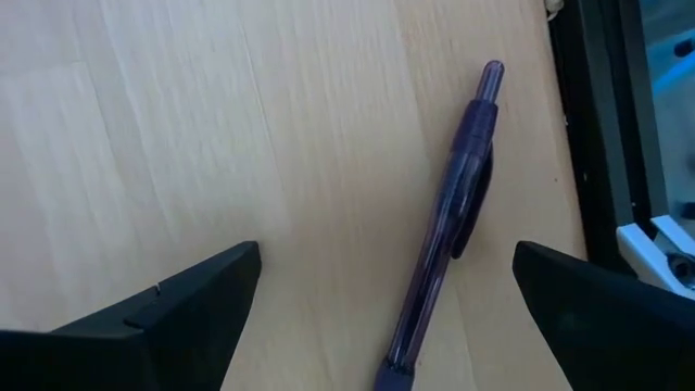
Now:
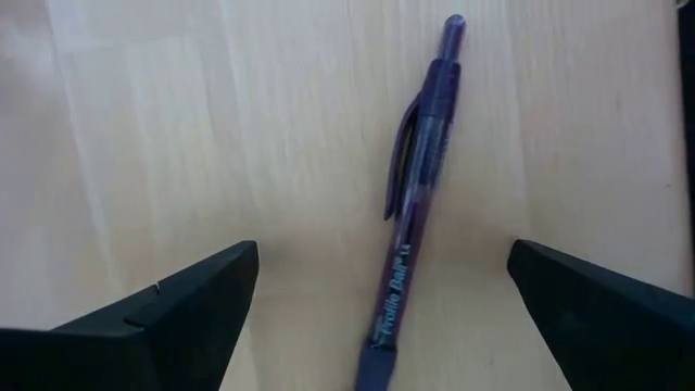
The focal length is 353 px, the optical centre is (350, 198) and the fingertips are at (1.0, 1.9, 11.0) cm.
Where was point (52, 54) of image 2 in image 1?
out of view
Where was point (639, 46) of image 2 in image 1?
[521, 56]
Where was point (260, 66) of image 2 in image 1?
[159, 93]
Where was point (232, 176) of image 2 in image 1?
[140, 208]
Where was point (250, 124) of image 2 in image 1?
[155, 154]
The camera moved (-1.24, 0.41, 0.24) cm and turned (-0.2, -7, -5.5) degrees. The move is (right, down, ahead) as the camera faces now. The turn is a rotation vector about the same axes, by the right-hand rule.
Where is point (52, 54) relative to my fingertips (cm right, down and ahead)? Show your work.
In image 1: out of view, so can't triangulate
Depth ≈ 10.7 cm
Right of the camera ≈ -9.2 cm
Down from the camera ≈ -4.4 cm
Offset = (right, down, depth) - fingertips = (-9.2, -4.4, 10.7) - (1.0, 1.9, 11.0) = (-10.2, -6.3, -0.3) cm
Is that point where the fingertips would close? no
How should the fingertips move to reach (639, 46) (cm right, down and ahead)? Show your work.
In image 1: (521, 56)
Lens distortion: small
With the camera's turn undone = (521, 56) rotated by (0.2, 7, 5.5) degrees = (592, 65)
Shift in x = 592 - 639 = -47 px
Pixels from centre = 592 - 350 = 242 px
Depth = (focal length · move right - pixels from centre · move ahead) / shift = (353 · (-1.24) - 242 · 0.24) / (-47) = (-437.72 - 58.08) / (-47) = -495.8 / (-47) = 10.5 cm
Right of the camera ≈ 8.7 cm
Down from the camera ≈ -4.7 cm
Offset = (right, down, depth) - fingertips = (8.7, -4.7, 10.5) - (1.0, 1.9, 11.0) = (7.7, -6.6, -0.5) cm
Is that point where the fingertips would close? no
